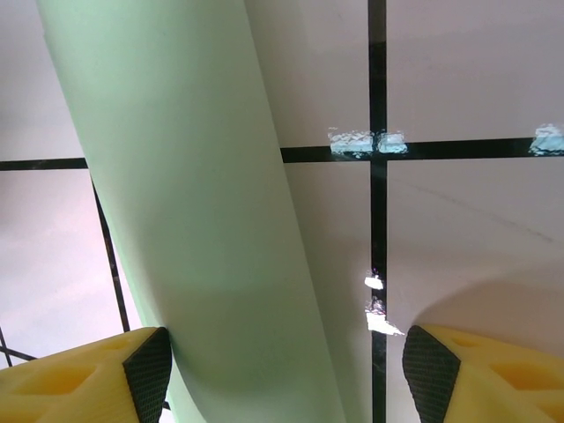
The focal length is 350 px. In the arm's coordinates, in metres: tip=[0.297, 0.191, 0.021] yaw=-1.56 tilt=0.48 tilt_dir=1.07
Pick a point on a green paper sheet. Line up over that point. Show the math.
Green paper sheet: pixel (161, 81)
Going straight down, the gripper lands at: (290, 342)
Gap right in the picture ≈ -0.028 m
Gap up in the picture ≈ 0.067 m
Picture right, in the arm's axes = (cos(yaw), sin(yaw)) = (cos(-1.56), sin(-1.56)) = (0.011, -1.000)
Picture up, in the arm's axes = (-sin(yaw), cos(yaw)) = (1.000, 0.011)
Move = gap right × picture right + gap up × picture up = -0.028 × (0.011, -1.000) + 0.067 × (1.000, 0.011) = (0.067, 0.029) m
New position = tip + move = (0.297, 0.191) + (0.067, 0.029) = (0.364, 0.220) m
Distance to move = √(0.067² + 0.029²) = 0.073 m
Lined up already (within 0.02 m)? 0.073 ≥ 0.02, so no
